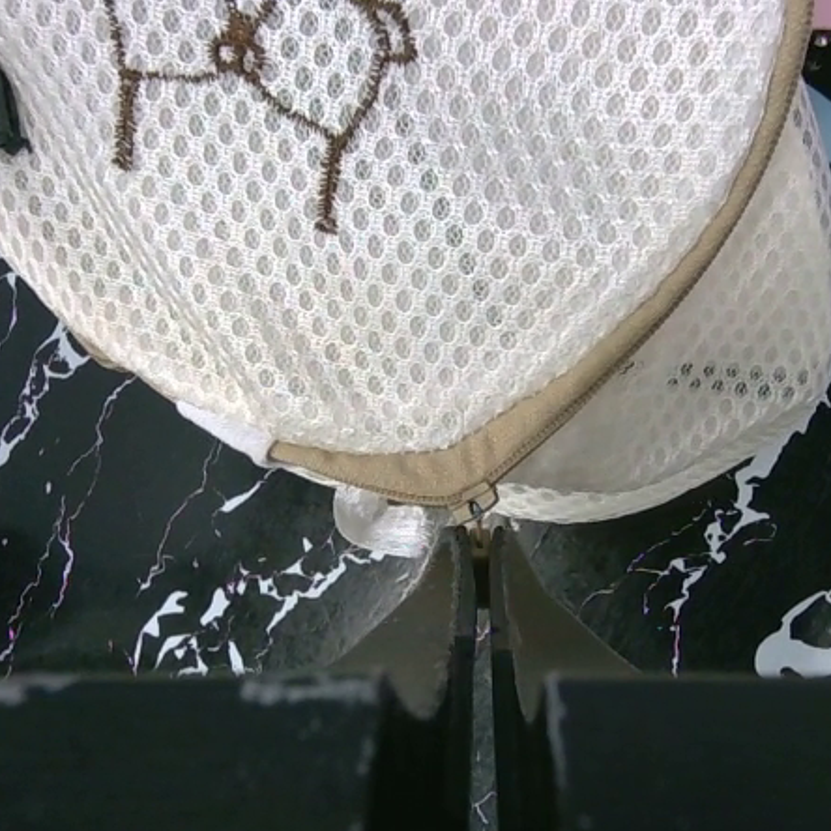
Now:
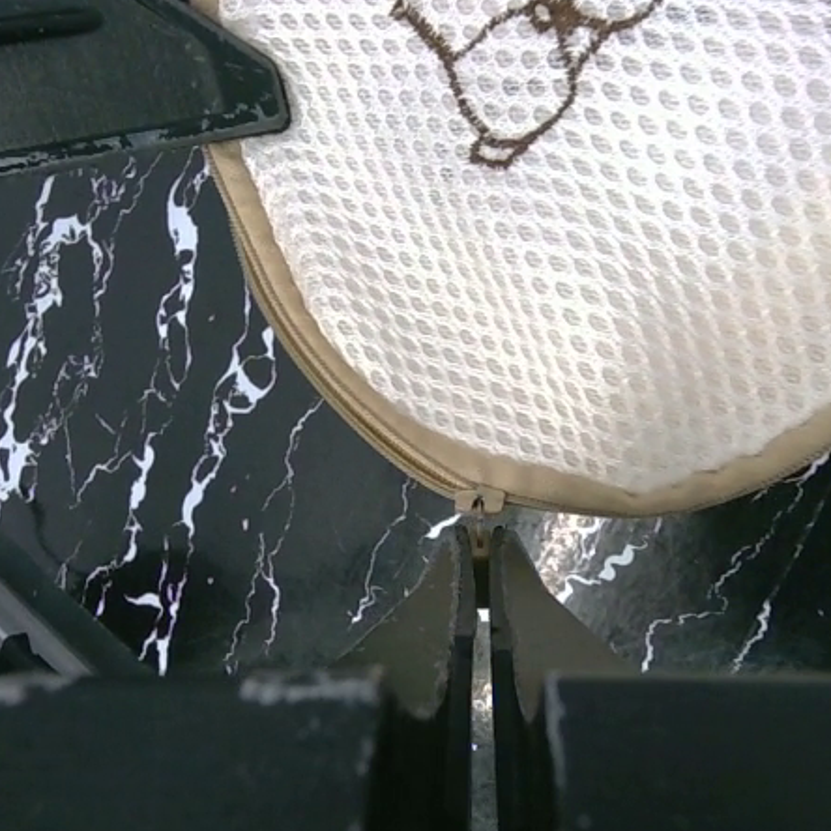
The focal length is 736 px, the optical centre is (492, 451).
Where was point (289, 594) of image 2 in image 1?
[82, 559]
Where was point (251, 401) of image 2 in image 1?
[71, 367]
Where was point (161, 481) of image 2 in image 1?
out of view
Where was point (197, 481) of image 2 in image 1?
[5, 441]
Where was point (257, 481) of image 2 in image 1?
[65, 446]
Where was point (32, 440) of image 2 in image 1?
out of view
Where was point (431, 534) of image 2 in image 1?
[225, 508]
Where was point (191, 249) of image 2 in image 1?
hidden
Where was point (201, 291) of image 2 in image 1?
hidden
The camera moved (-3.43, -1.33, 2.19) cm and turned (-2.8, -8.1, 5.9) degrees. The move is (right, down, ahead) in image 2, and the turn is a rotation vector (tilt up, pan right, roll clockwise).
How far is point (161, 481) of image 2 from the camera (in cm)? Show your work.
In image 1: out of view, so can't triangulate
Estimated depth ≈ 30.8 cm
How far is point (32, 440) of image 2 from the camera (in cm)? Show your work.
In image 1: out of view, so can't triangulate
Estimated depth ≈ 35.1 cm
